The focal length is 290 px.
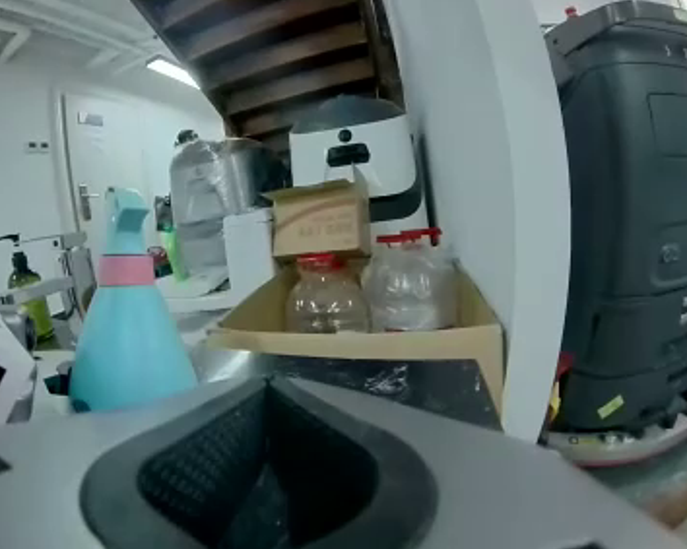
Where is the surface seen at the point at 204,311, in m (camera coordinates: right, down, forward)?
(-0.519, 0.151, 1.031)

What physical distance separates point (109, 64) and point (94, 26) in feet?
2.276

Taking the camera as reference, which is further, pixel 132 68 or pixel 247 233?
pixel 132 68

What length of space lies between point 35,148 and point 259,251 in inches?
89.23

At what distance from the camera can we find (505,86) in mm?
366

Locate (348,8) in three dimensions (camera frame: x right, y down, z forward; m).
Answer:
(0.104, -1.494, 1.294)

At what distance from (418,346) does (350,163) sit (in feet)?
2.529

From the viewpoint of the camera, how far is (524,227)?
1.387 ft

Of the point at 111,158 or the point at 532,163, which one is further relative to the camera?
the point at 111,158

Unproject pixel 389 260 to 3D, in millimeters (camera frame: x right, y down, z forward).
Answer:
(132, -38, 857)

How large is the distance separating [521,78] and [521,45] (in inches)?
2.06

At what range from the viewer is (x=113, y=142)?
2.059 meters

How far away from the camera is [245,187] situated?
1.346 meters

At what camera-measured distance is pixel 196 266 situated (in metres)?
1.366

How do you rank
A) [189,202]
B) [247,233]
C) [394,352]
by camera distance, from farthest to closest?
[189,202] → [247,233] → [394,352]

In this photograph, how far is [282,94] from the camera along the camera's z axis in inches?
72.43

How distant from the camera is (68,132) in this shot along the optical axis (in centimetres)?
160.1

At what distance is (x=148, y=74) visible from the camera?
2346 millimetres

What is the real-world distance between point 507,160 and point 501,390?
37.7cm

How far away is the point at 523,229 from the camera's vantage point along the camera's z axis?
42.5 cm

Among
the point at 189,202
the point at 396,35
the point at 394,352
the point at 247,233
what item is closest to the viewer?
the point at 394,352

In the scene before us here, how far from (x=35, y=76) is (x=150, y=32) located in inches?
42.47

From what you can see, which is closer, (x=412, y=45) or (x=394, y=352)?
(x=394, y=352)
